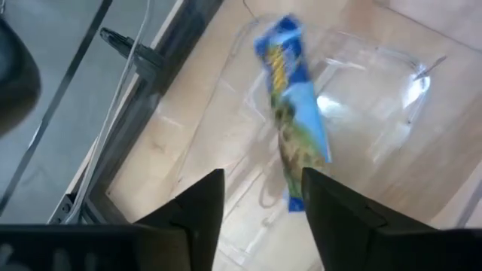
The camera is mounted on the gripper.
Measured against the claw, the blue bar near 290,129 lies right.
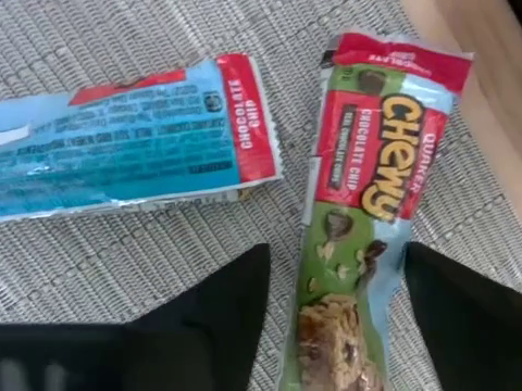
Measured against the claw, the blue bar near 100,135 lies left.
